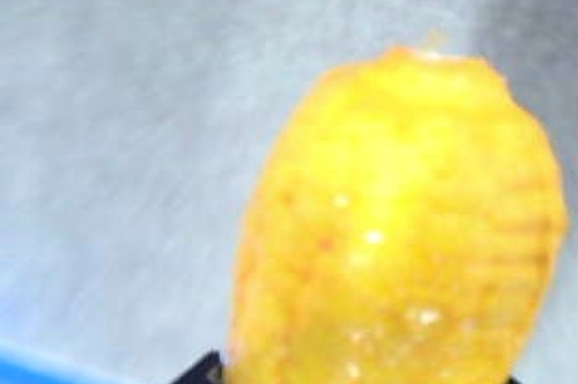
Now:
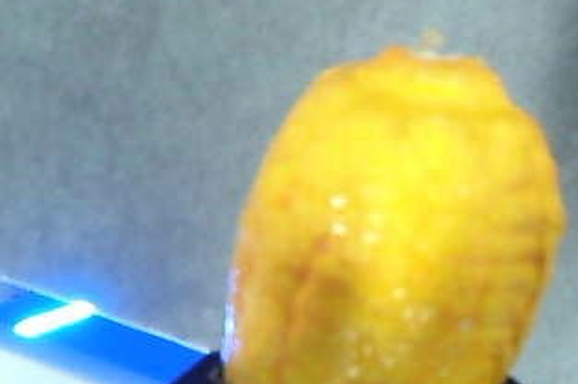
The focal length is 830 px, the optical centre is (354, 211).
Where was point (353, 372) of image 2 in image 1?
moved
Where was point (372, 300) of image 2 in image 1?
moved
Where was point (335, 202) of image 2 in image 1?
moved
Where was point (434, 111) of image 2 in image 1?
moved
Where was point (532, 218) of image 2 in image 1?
moved
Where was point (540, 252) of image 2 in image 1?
moved
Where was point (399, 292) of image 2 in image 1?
moved
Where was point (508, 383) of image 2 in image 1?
on the gripper
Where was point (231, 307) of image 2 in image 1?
moved
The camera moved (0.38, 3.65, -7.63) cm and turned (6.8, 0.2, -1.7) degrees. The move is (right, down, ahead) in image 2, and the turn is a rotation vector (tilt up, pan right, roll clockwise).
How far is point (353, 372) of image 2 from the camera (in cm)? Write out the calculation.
In image 1: it moved, so can't triangulate
Depth by eye: about 10.2 cm
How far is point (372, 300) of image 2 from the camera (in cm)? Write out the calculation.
In image 1: it moved, so can't triangulate
Depth by eye: about 9.8 cm
